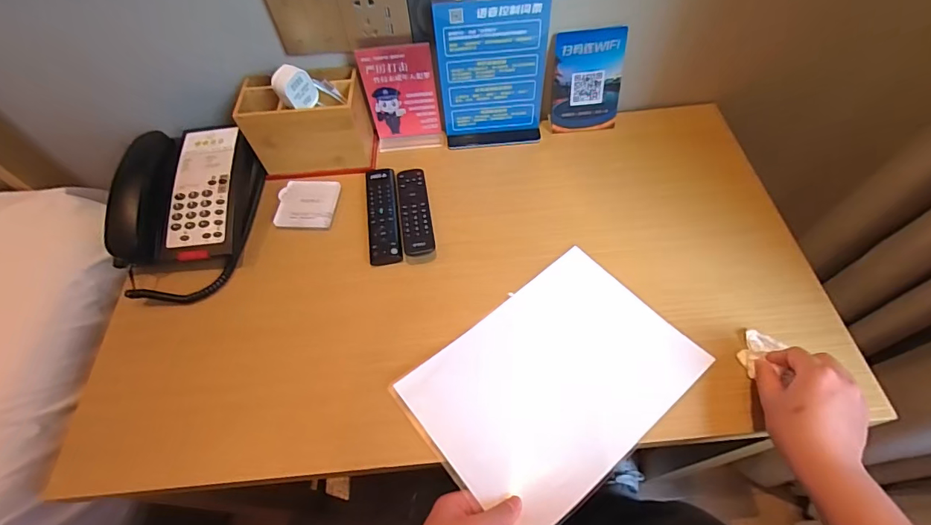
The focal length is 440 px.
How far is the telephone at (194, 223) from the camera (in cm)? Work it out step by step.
Opposite edges: (186, 129), (186, 305)
Actual size parallel to the image plane ≈ 23.9 cm
Size in the image = 305 - 129 = 176 px
Depth = focal length × actual size / size in the image = 440 × 23.9 / 176 = 59.8 cm
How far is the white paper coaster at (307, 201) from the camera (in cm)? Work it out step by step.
Opposite edges: (277, 197), (339, 197)
Actual size parallel to the image plane ≈ 9.1 cm
Size in the image = 339 - 277 = 62 px
Depth = focal length × actual size / size in the image = 440 × 9.1 / 62 = 64.6 cm
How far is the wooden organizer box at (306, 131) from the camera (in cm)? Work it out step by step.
Opposite edges: (232, 118), (371, 118)
Actual size parallel to the image plane ≈ 20.7 cm
Size in the image = 371 - 232 = 139 px
Depth = focal length × actual size / size in the image = 440 × 20.7 / 139 = 65.5 cm
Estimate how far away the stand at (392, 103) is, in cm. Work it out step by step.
Opposite edges: (391, 45), (406, 149)
Actual size parallel to the image plane ≈ 15.2 cm
Size in the image = √((406 - 391)² + (149 - 45)²) = 105 px
Depth = focal length × actual size / size in the image = 440 × 15.2 / 105 = 63.7 cm
